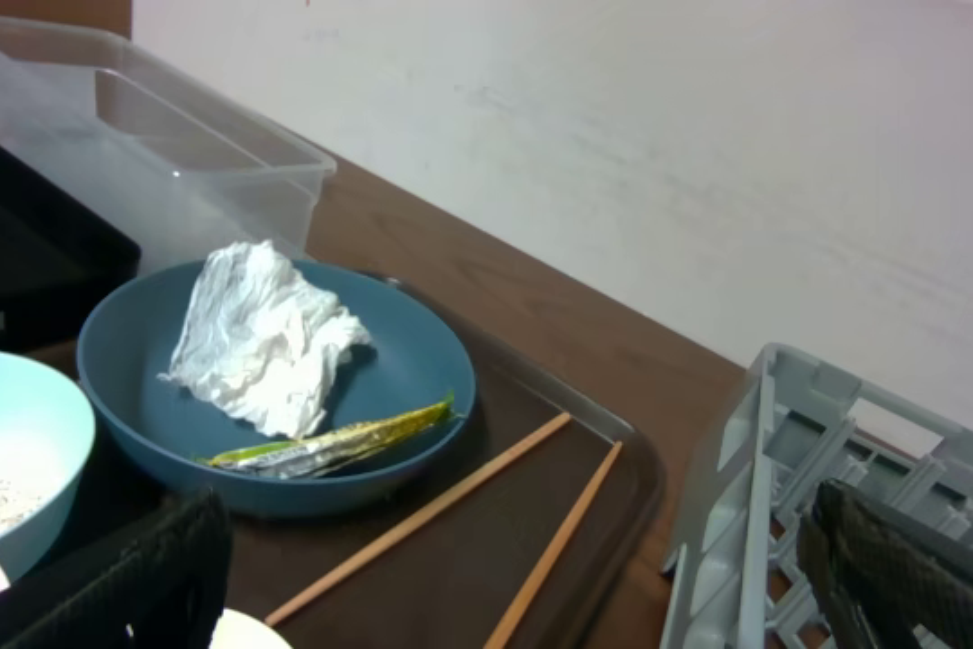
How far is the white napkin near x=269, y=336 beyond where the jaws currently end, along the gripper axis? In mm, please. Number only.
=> 245
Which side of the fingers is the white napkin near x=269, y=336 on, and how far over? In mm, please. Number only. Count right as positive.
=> -145
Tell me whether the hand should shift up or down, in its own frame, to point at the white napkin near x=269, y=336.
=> down
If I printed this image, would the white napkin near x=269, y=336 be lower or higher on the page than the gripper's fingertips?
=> higher
